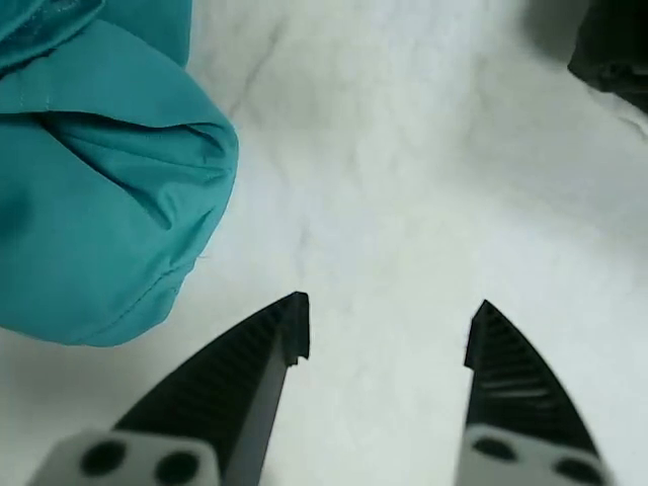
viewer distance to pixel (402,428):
23.5cm
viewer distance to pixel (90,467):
7.1cm
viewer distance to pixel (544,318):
22.5cm
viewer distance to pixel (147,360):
22.9cm
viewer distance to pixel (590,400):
23.3cm
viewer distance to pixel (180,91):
18.2cm
